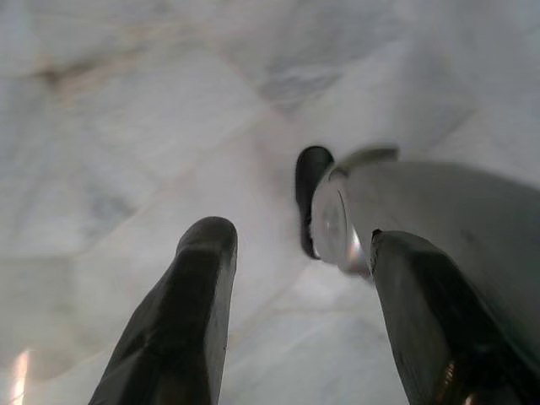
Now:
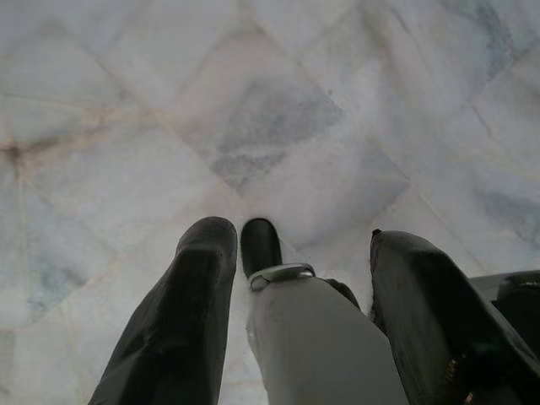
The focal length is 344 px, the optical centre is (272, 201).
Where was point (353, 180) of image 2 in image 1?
[412, 104]
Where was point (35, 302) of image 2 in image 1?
[87, 230]
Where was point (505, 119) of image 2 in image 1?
out of view
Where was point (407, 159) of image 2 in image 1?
[474, 80]
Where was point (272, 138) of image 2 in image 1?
[325, 57]
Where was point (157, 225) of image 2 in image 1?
[203, 154]
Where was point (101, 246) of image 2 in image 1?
[148, 176]
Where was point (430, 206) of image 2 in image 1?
[495, 133]
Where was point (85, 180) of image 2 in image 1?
[127, 107]
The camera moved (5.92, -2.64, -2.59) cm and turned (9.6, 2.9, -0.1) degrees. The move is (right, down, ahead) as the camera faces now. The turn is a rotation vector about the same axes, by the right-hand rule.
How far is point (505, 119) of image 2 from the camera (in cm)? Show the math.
In image 1: out of view, so can't triangulate
Depth by eye ~ 68.0 cm
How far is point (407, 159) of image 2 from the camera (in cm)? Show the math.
In image 1: (474, 80)
Lens distortion: small
Corrected for the turn = (474, 80) rotated by (-9.6, -2.9, 0.1) degrees = (444, 144)
Parallax in x = 444 - 407 = 37 px
Pixels from centre = 444 - 272 = 172 px
Depth = (focal length * move right - pixels from centre * move ahead) / parallax = (344 * 5.92 - 172 * (-2.59)) / 37 = (2036.48 - (-445.48)) / 37 = 2481.96 / 37 = 67.1 cm
